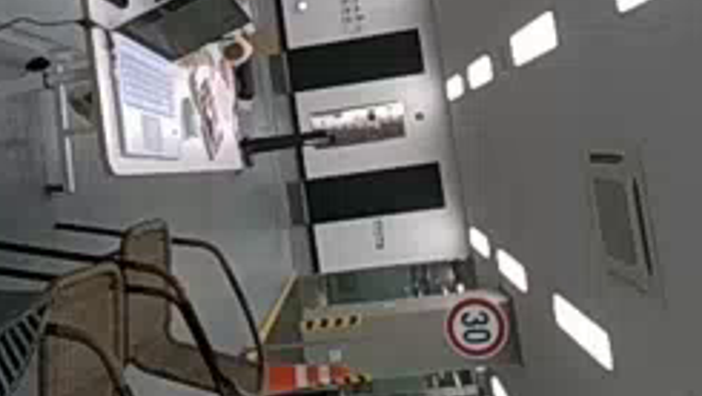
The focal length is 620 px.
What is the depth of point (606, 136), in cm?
410.3
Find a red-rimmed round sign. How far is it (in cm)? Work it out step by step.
Location: (477, 322)
Opposite edges: (445, 327), (508, 327)
Size in the image = 508 - 445 = 63 px
Actual size ≈ 46.3 cm
Distance = focal length · actual size / size in the image = 620 · 46.3 / 63 = 455.7 cm
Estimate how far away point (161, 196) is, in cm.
363.4
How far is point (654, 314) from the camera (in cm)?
372.8
